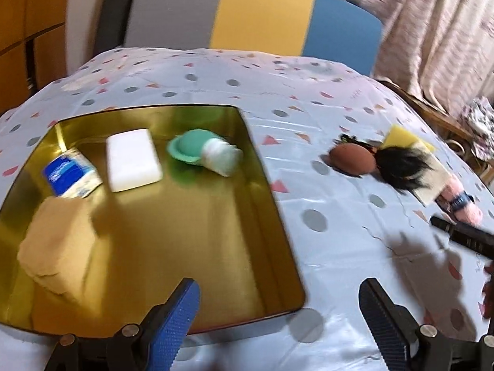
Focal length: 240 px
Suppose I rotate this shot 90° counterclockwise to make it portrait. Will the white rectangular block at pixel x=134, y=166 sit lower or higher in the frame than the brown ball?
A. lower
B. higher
A

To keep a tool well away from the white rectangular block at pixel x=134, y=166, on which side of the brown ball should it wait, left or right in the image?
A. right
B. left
A

